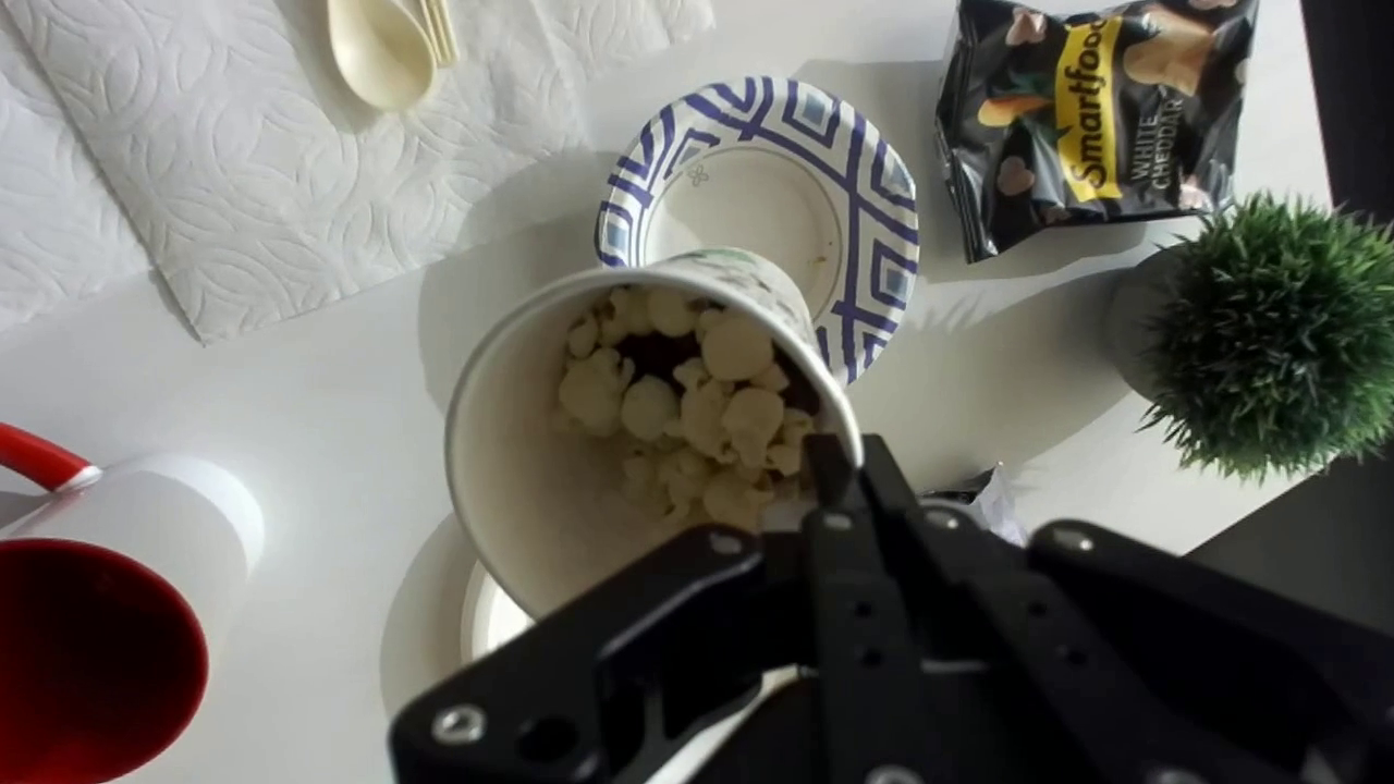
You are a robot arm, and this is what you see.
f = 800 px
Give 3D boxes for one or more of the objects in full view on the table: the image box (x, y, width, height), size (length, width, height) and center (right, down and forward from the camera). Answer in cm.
- blue patterned paper plate: [596, 77, 322, 306], [14.2, 10.3, 3.7], [3.4, -8.2, 36.2] cm

